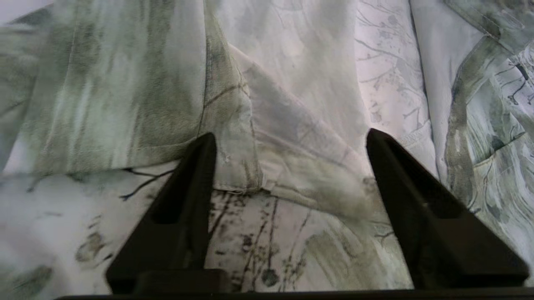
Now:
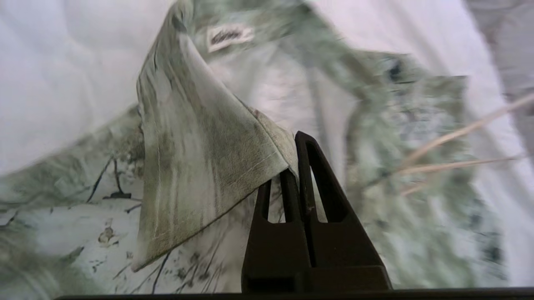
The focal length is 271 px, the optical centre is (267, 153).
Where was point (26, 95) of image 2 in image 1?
out of view
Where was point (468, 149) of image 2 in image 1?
out of view
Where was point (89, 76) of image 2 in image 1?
out of view
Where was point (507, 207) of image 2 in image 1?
out of view
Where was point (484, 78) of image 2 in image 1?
out of view
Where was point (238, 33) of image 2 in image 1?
out of view
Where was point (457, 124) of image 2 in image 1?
out of view
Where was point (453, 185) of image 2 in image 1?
out of view
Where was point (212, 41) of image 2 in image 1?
out of view
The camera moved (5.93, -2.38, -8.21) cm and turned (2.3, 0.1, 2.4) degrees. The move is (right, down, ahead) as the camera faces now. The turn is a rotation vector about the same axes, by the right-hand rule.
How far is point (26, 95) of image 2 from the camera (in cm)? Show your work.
Match in image 1: out of view, so can't triangulate
Depth ≈ 20.2 cm
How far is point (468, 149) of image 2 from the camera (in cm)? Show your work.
Match in image 1: out of view, so can't triangulate
Depth ≈ 39.2 cm
